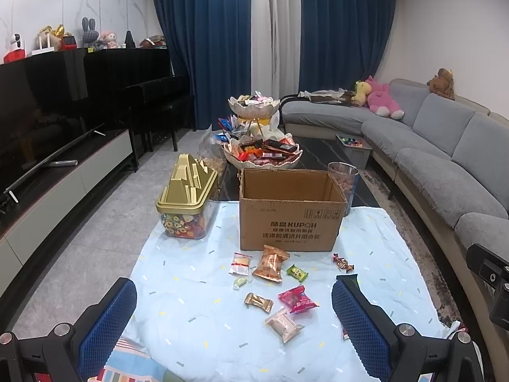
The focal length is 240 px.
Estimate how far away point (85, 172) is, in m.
1.26
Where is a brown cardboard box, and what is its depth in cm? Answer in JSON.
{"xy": [295, 210], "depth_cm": 48.8}
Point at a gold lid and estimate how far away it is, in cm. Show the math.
Pixel: (190, 184)
Opposite edges: (169, 180), (207, 199)
Apparent span = √((207 - 169)² + (199 - 180)²) = 42 px
Real span ≈ 10.6 cm
Depth = focal length × real span / apparent span = 240 × 10.6 / 42 = 60.6 cm
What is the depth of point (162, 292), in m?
0.47
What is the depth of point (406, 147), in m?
1.23
